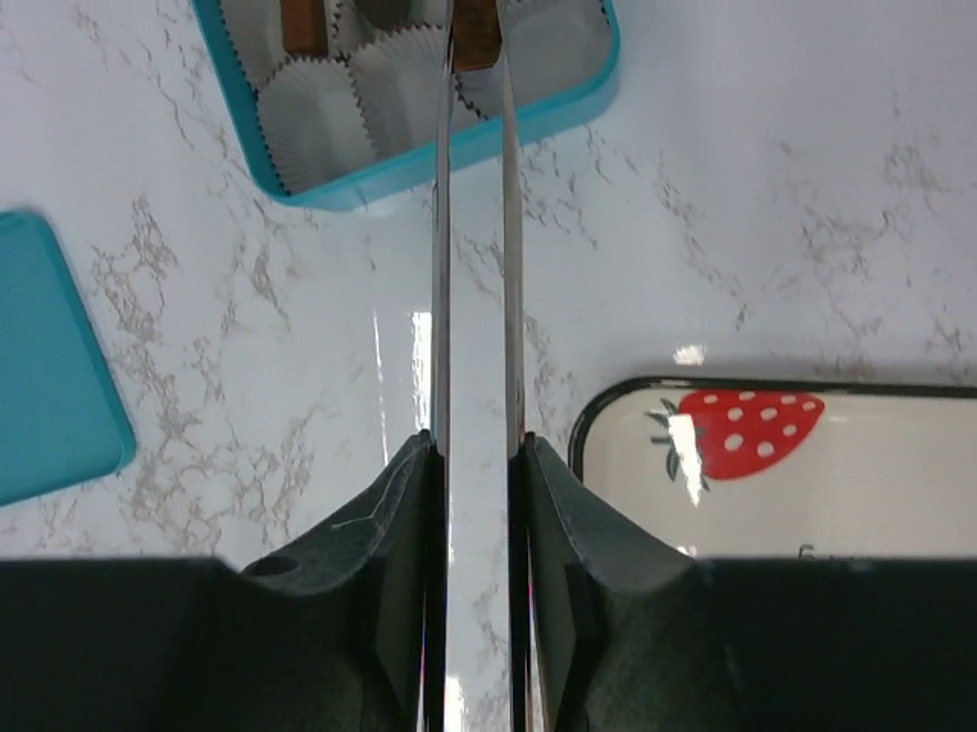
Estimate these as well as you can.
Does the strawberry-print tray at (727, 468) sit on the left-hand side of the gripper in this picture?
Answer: no
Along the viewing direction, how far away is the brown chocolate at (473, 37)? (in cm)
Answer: 18.7 centimetres
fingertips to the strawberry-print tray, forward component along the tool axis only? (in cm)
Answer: 8.6 centimetres
